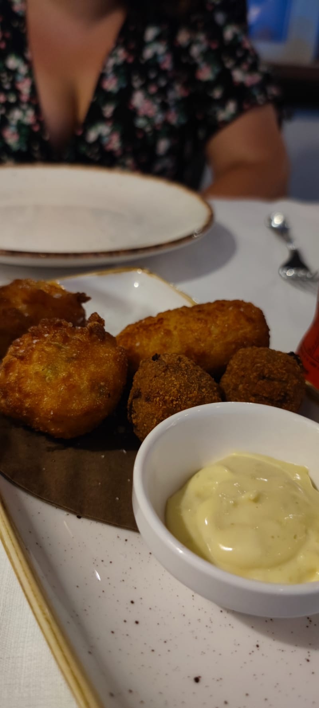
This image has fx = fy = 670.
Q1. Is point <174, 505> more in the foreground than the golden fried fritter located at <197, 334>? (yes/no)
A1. Yes

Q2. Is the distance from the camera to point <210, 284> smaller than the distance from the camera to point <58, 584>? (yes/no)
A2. No

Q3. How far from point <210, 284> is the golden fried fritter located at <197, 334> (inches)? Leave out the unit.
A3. 4.9

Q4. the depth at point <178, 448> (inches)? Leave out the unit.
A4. 10.9

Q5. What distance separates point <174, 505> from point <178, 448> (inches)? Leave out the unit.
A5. 0.9

